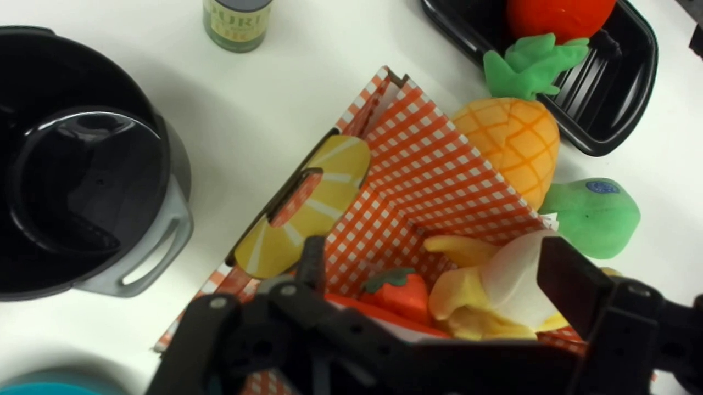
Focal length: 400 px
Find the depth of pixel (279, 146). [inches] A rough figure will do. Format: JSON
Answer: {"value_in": 11}
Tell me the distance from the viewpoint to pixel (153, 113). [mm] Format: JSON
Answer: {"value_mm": 179}
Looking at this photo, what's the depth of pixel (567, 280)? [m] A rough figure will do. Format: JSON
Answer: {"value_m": 0.14}
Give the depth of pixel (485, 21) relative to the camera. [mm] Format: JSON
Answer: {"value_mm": 340}
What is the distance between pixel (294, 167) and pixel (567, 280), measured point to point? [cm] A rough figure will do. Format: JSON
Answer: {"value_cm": 20}
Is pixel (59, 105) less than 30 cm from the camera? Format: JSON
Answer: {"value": true}
